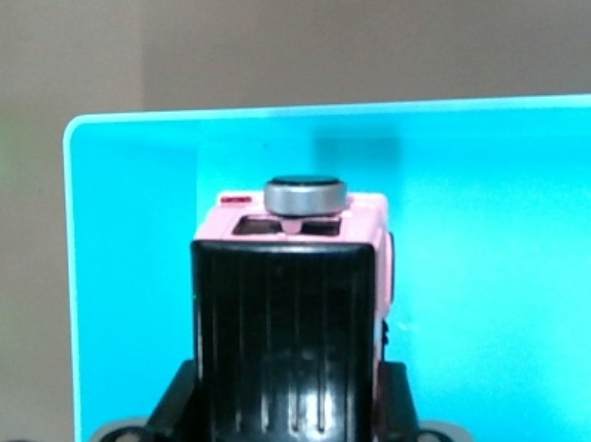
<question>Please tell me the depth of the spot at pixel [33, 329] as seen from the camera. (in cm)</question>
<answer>Close to 44.3 cm.</answer>
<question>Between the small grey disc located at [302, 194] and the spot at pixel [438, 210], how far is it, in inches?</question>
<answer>About 7.1 in apart.</answer>
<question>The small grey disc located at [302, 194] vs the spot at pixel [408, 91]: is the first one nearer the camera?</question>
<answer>Yes.</answer>
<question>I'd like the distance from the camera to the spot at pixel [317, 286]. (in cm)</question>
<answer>13.8 cm from the camera.</answer>
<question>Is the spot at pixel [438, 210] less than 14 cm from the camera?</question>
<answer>No.</answer>
